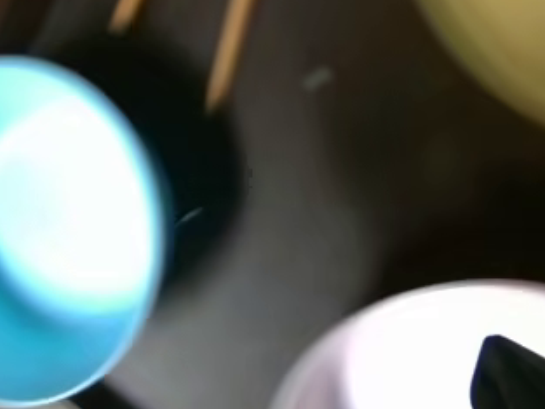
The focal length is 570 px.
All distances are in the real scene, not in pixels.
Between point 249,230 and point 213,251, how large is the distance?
17 mm

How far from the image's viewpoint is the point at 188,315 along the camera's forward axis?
223mm

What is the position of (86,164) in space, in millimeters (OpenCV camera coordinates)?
(-76, -16, 221)

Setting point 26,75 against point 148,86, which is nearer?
point 26,75

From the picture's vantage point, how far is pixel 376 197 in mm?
209

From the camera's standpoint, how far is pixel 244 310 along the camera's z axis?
0.219 m

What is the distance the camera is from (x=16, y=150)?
22.5 cm

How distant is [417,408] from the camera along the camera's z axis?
0.674 feet

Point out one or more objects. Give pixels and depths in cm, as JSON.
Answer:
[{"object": "blue bowl", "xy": [16, 228], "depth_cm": 23.0}, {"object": "white bowl", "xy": [432, 394], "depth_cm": 20.4}]

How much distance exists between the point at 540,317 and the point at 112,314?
0.482 ft

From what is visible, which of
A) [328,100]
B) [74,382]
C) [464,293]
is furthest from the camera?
[328,100]

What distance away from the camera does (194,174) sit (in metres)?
0.218

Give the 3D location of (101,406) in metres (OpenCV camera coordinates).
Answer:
(-0.072, 0.085, 0.232)

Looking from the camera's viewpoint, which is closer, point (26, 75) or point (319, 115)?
point (26, 75)

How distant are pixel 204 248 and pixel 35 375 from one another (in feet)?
0.258

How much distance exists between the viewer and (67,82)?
0.583 feet

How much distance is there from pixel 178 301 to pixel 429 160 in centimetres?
10.7

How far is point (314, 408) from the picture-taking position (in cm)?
19.2
